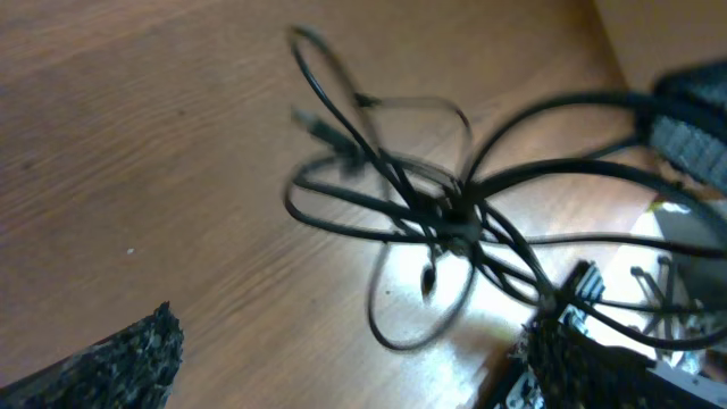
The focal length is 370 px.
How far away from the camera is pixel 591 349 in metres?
0.076

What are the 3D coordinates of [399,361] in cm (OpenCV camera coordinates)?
(4.2, 19.1, 44.9)

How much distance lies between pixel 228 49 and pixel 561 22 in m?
0.587

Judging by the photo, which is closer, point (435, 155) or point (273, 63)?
point (273, 63)

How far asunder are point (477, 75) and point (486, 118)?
65 mm

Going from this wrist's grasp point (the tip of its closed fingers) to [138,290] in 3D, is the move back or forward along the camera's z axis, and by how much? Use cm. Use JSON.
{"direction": "forward", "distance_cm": 22.8}

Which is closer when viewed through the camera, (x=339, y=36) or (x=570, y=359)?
(x=570, y=359)

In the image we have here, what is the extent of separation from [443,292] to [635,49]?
2.039 feet

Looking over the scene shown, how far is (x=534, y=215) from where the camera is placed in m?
0.585

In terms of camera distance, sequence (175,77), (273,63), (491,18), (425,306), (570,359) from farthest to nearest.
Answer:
(491,18), (425,306), (273,63), (175,77), (570,359)

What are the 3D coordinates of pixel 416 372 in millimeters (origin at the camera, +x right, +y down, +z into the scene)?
(65, 209, 460)

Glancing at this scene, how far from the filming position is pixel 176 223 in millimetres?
341

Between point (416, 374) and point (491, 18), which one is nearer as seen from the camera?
point (416, 374)

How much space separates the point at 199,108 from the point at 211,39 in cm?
7.3

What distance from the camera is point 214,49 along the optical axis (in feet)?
1.199

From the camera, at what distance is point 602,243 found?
0.673 metres

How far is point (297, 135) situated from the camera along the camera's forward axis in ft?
1.320

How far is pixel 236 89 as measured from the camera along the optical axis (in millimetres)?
374

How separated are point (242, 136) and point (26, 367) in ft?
0.842

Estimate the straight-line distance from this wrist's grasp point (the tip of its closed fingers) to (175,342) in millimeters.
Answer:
47

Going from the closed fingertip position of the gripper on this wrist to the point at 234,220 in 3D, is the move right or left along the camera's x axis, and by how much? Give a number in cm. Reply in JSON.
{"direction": "left", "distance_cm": 12.8}

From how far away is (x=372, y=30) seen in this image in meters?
0.457

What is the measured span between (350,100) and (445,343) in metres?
0.333

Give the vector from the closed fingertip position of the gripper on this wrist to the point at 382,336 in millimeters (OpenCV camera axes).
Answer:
(22, 123, 344)

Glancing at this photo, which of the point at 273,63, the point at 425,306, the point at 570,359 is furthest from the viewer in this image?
the point at 425,306

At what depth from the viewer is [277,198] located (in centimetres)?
38.9

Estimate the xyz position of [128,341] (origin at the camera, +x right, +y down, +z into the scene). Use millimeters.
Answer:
(-48, 28, 75)
